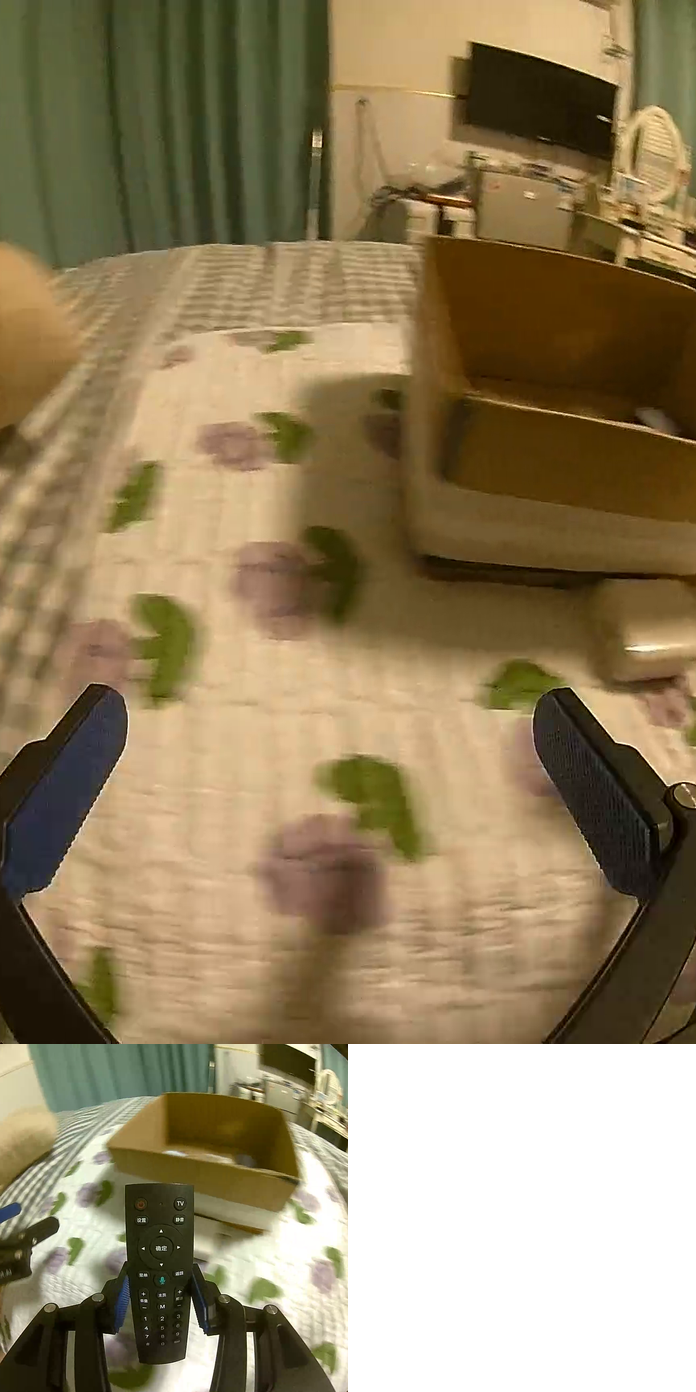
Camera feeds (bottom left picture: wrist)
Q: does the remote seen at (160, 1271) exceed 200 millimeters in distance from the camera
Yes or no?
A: no
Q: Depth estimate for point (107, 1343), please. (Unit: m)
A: around 0.133 meters
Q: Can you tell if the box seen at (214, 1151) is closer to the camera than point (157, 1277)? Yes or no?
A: no
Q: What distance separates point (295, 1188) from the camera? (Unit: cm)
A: around 12.7 centimeters
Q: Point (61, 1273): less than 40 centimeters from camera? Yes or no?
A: yes
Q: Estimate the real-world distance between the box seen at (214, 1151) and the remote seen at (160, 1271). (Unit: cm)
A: around 27.4 centimeters
